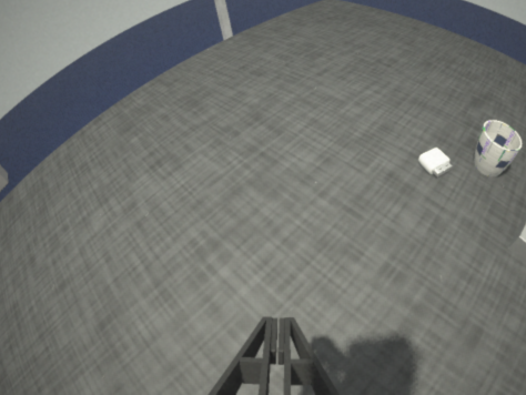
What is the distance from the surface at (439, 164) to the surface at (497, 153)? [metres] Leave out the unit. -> 0.06
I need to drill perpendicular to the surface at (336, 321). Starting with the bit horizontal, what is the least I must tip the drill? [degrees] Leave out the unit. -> 90
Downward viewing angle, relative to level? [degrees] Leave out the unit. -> 52
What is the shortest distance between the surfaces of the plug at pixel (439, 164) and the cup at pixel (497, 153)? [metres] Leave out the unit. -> 0.03
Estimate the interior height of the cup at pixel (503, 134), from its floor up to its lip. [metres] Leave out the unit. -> 0.04
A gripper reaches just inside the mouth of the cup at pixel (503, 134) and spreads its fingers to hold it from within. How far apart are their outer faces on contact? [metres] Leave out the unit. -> 0.04
